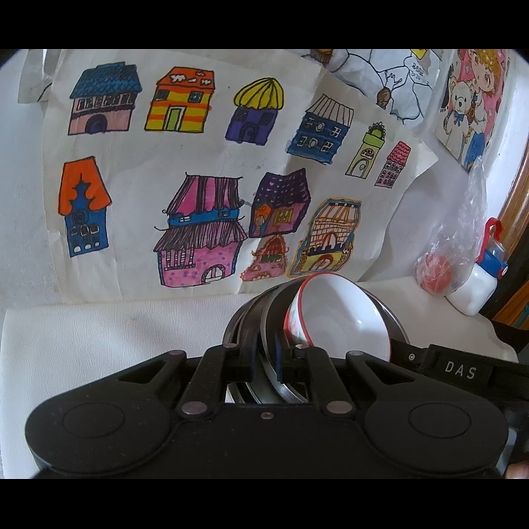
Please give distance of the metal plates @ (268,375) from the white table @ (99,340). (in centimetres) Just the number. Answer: 13.9
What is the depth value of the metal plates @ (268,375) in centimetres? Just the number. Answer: 13.4
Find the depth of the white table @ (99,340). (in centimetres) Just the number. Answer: 16.2
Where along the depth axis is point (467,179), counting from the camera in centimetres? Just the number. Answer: 30.2
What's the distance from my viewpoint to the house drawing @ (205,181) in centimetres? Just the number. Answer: 16.8
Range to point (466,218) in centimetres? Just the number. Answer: 29.0
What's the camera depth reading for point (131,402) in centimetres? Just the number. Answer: 5.5
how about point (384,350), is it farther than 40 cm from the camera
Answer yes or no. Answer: No
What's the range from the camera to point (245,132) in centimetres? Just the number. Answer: 15.4
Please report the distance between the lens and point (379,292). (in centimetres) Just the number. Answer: 33.8
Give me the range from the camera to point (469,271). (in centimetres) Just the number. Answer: 32.9
